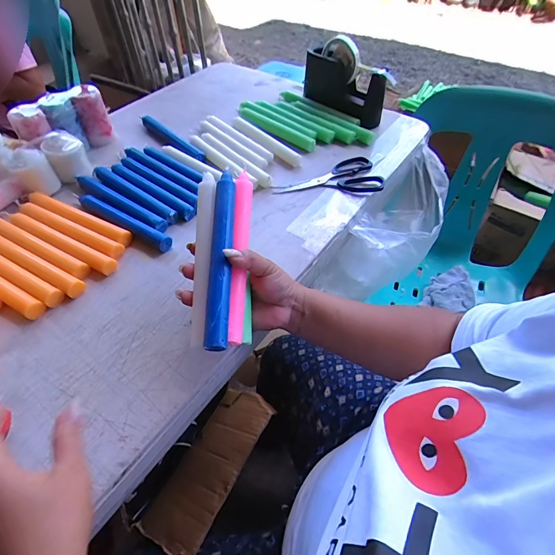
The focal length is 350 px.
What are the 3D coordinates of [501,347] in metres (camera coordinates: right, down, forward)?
(0.173, 0.053, 0.268)

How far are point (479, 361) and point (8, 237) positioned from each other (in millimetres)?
594

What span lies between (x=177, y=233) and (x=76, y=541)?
38.2 cm

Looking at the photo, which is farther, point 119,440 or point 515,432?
point 119,440

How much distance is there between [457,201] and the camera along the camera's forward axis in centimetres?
86.3

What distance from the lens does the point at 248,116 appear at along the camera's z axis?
27.58 inches

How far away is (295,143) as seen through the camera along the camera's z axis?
25.95 inches

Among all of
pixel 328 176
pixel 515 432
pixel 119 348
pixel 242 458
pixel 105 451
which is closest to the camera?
pixel 515 432

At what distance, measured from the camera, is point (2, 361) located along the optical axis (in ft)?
1.280

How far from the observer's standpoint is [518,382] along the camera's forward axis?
0.733ft

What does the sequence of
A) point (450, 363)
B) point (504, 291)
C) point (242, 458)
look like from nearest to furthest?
point (450, 363)
point (242, 458)
point (504, 291)

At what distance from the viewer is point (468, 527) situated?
0.187 meters

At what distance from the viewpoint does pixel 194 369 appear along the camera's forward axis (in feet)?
1.260

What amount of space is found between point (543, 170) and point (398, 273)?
2.948ft

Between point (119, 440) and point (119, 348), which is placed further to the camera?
point (119, 348)

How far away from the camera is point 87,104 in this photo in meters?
0.620

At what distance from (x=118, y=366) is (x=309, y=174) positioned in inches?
16.56

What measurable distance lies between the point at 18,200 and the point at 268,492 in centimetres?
91.7

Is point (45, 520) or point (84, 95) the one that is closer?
point (45, 520)

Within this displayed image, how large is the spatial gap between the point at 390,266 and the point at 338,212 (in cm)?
17.2

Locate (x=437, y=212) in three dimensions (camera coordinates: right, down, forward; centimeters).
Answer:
(31.1, -12.6, 67.6)

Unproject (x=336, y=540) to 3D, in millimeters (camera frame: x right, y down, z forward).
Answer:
(39, 172, 227)

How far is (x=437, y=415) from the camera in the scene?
0.784 feet
